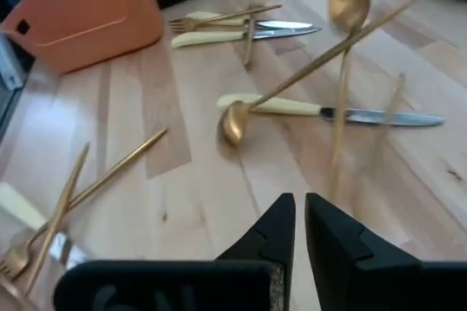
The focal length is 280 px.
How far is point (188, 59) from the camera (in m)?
0.394
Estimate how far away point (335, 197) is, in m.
0.218
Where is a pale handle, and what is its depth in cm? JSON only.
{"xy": [192, 38], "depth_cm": 41.0}
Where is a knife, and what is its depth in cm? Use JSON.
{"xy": [282, 106], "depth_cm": 28.2}
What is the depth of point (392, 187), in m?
0.214
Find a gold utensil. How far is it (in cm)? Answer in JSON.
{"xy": [60, 210], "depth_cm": 24.9}
